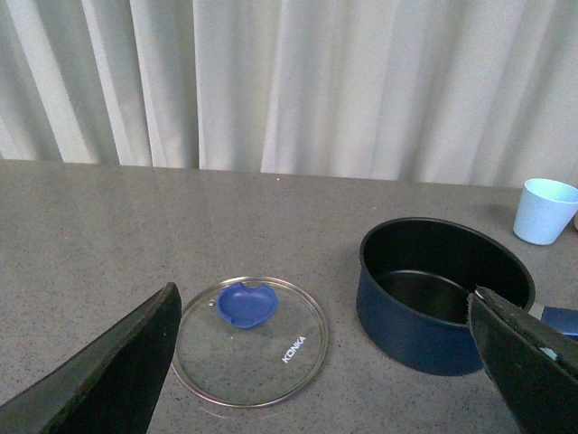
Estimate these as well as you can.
- sensor-to-spot at [330, 278] distance: 467 mm
- farther-by the spot at [180, 31] vs the spot at [555, 387]: 539 mm
- 3D distance between the spot at [25, 147] and the spot at [215, 342]: 676 mm
- the spot at [135, 18] ↔ the spot at [330, 278] distance: 503 mm
